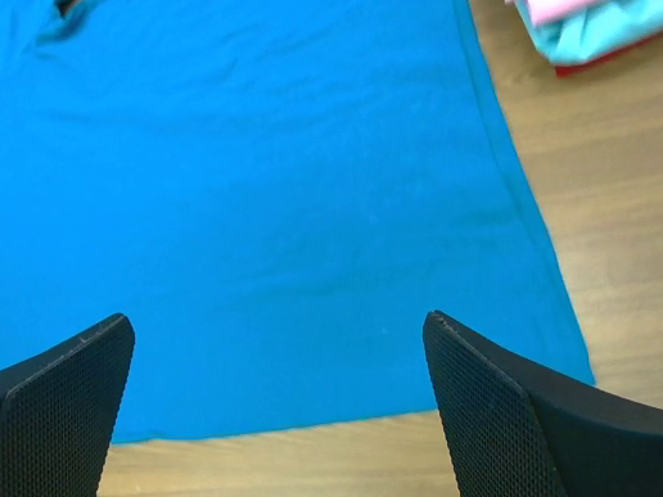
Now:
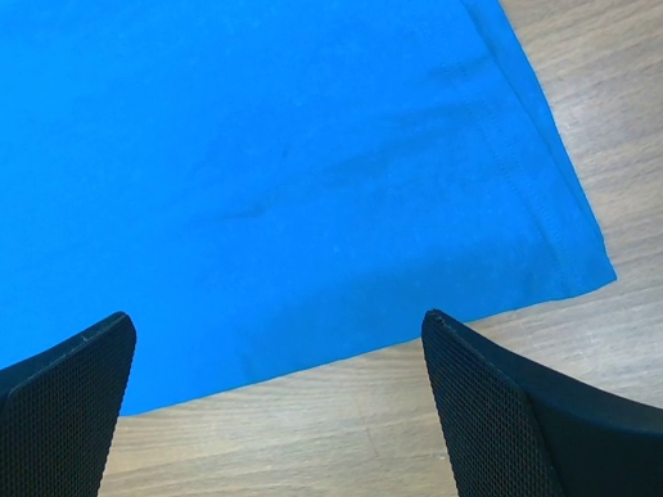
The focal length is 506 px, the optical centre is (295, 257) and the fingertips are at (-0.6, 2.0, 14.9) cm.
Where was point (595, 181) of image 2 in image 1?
[584, 310]
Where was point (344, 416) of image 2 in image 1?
[369, 468]
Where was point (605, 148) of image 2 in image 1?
[593, 288]
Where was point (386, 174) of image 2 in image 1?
[429, 279]
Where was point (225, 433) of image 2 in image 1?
[265, 469]
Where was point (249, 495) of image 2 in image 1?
out of view
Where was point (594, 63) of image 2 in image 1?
[588, 229]
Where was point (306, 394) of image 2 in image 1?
[339, 445]
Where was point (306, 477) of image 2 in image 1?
out of view
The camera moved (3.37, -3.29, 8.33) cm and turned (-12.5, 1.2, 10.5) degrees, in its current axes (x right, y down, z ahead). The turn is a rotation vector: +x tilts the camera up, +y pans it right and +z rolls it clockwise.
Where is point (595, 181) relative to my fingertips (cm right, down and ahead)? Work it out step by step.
Match in image 1: (584, 310)
Lens distortion: small
With the camera's turn undone = (584, 310) rotated by (12.5, -1.2, -10.5) degrees = (568, 147)
Shift in y = 147 - 181 = -34 px
Pixels from centre = 147 - 257 = -110 px
Depth = (focal length * move down - pixels from centre * move ahead) / shift = (506 * (-3.29) - (-110) * 8.33) / (-34) = (-1664.74 - (-916.3)) / (-34) = -748.44 / (-34) = 22.0 cm
Right of the camera: about 13.3 cm
Down from the camera: about -3.3 cm
From the fingertips = (right, down, depth) - fingertips = (13.3, -3.3, 22.0) - (-0.6, 2.0, 14.9) = (13.9, -5.3, 7.1) cm
Between the fingers? no
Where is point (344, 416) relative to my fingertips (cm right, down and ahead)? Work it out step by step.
Match in image 1: (369, 468)
Lens distortion: small
With the camera's turn undone = (369, 468) rotated by (12.5, -1.2, -10.5) degrees = (379, 333)
Shift in y = 333 - 416 = -83 px
Pixels from centre = 333 - 257 = 76 px
Depth = (focal length * move down - pixels from centre * move ahead) / shift = (506 * (-3.29) - 76 * 8.33) / (-83) = (-1664.74 - 633.08) / (-83) = -2297.82 / (-83) = 27.7 cm
Right of the camera = (x - centre x) * depth / focal length = (344 - 295) * 27.7 / 506 = 2.7 cm
Down from the camera = (y - centre y) * depth / focal length = (416 - 257) * 27.7 / 506 = 8.7 cm
From the fingertips = (right, down, depth) - fingertips = (2.7, 8.7, 27.7) - (-0.6, 2.0, 14.9) = (3.3, 6.7, 12.8) cm
Between the fingers? no
